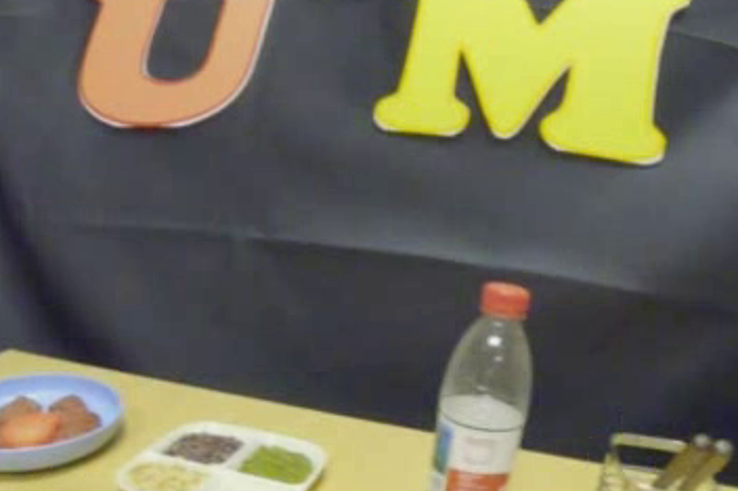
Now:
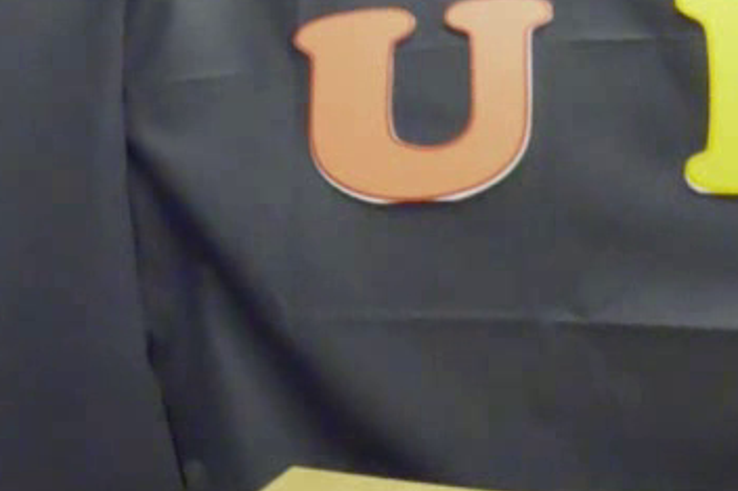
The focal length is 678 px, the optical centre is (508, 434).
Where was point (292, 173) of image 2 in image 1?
[60, 98]
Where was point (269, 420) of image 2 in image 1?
[7, 309]
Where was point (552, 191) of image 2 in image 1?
[262, 125]
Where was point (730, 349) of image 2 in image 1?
[383, 270]
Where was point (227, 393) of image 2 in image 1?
out of view
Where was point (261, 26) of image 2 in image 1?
out of view
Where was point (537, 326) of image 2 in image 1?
[219, 240]
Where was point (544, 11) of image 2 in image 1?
out of view
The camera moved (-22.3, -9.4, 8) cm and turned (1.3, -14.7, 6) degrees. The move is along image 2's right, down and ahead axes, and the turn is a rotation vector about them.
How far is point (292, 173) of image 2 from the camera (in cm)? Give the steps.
Same point in image 1: (60, 98)
Lens distortion: too large to triangulate
Depth ~ 77.2 cm
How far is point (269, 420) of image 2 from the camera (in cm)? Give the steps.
Same point in image 1: (7, 309)
Lens distortion: too large to triangulate
Depth ~ 89.7 cm
